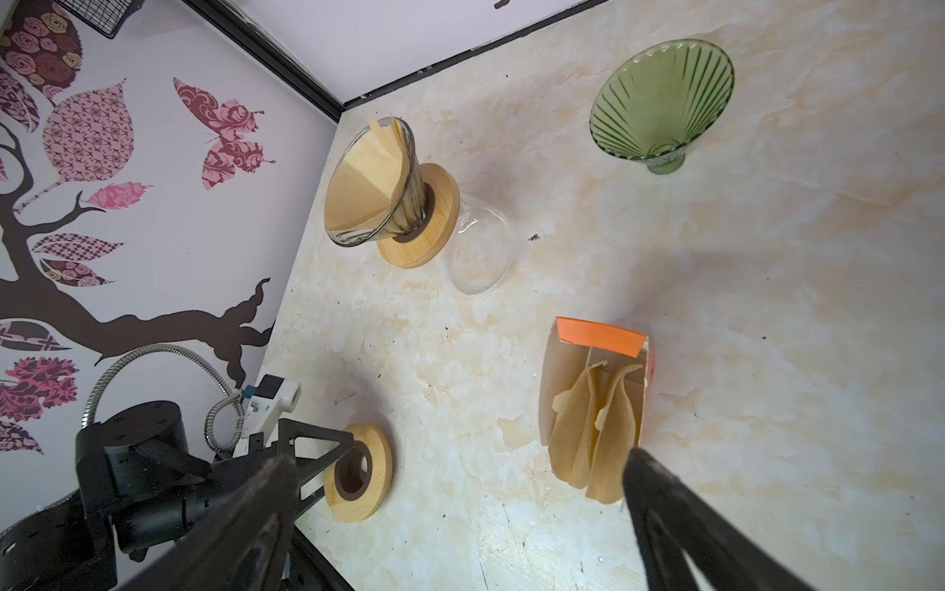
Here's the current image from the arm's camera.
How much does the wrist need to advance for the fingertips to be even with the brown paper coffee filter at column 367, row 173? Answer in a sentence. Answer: The approach-axis offset between the TCP and the brown paper coffee filter at column 367, row 173 is 25.7 centimetres.
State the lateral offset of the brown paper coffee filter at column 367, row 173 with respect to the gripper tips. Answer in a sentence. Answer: Lining my fingers up with the brown paper coffee filter at column 367, row 173 takes a sideways move of 8.1 centimetres left.
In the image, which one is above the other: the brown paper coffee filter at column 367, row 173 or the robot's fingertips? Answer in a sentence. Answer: In the image, the brown paper coffee filter at column 367, row 173 is above the robot's fingertips.
